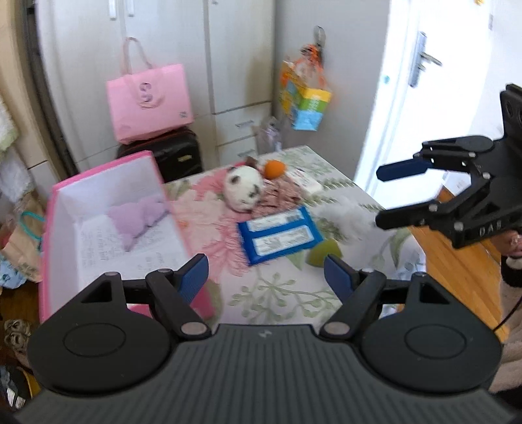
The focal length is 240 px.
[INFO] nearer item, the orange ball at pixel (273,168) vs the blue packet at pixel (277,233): blue packet
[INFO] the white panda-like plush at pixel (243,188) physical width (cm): 6.6
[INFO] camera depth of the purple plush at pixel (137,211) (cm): 39.2
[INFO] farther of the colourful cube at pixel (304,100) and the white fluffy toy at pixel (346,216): colourful cube
